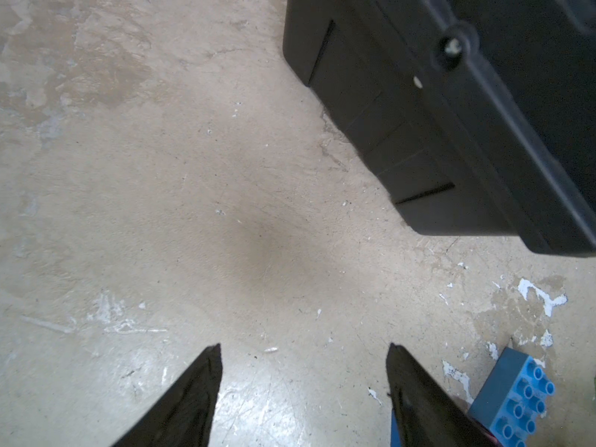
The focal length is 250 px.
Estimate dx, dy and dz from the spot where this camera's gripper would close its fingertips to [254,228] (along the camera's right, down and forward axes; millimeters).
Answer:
(-34, -46, 78)

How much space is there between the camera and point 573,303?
0.233m

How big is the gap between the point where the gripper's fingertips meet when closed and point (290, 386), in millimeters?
91

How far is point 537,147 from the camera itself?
0.087 metres

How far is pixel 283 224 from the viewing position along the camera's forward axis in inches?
7.05

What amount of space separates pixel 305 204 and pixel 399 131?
0.254ft

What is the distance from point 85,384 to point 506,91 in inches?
9.42

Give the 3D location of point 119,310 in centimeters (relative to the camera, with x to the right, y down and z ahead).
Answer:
(-10.5, 4.8, 15.3)

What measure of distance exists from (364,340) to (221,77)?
20.6cm

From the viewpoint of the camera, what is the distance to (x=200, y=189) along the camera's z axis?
0.170 meters

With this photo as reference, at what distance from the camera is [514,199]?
0.325 ft

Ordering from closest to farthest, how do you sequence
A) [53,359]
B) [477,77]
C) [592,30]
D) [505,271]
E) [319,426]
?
[592,30] → [477,77] → [53,359] → [319,426] → [505,271]

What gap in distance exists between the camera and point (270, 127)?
184 millimetres

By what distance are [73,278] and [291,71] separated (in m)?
0.191

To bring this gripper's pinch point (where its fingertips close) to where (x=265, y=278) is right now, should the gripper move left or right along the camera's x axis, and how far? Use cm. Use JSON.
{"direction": "left", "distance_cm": 2.6}

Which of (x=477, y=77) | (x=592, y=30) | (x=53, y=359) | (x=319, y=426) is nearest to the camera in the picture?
(x=592, y=30)

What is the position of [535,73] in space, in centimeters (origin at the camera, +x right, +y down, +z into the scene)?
(7.7, -4.6, 7.7)

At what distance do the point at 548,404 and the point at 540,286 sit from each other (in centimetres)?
9.5

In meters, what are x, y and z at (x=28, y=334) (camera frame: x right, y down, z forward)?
(-0.146, 0.056, 0.143)

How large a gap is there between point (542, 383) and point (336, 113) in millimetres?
252

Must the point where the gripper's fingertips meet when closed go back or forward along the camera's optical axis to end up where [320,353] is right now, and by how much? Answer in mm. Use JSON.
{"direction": "forward", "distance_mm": 80}

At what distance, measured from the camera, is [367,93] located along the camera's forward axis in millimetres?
144

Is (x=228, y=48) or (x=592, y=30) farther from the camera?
(x=228, y=48)

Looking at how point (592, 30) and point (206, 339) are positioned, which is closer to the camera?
point (592, 30)

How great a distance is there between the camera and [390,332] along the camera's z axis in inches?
7.42

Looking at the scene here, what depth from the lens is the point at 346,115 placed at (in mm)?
175

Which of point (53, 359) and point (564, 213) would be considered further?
point (53, 359)
